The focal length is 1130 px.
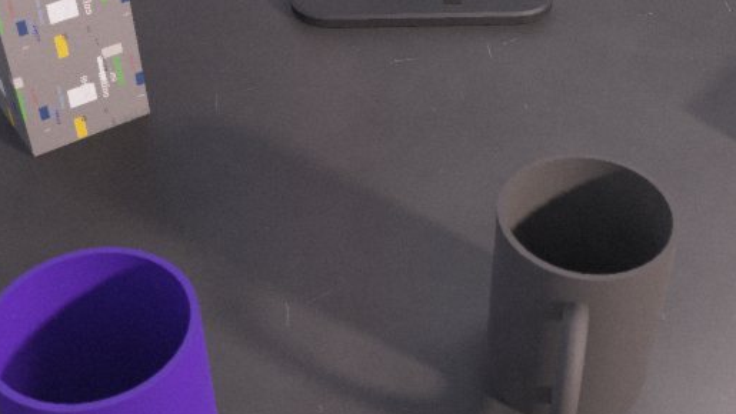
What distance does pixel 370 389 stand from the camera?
20.10 inches

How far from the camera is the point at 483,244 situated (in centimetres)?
57.4

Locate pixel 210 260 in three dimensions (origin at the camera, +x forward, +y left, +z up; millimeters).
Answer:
(570, 77, -26)

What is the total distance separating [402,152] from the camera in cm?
62.7

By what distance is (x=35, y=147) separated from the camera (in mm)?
625

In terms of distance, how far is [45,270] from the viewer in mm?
445

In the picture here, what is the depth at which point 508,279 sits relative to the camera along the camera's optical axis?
1.500 ft

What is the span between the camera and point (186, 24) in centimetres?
71.9

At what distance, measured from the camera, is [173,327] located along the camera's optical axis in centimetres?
46.9

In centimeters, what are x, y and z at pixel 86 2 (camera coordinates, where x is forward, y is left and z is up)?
(58.8, 14.3, 10.5)

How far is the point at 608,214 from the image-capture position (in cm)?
49.7

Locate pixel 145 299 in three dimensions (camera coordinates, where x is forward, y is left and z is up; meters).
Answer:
(0.466, 0.089, -0.037)

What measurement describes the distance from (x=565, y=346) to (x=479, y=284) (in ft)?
0.43
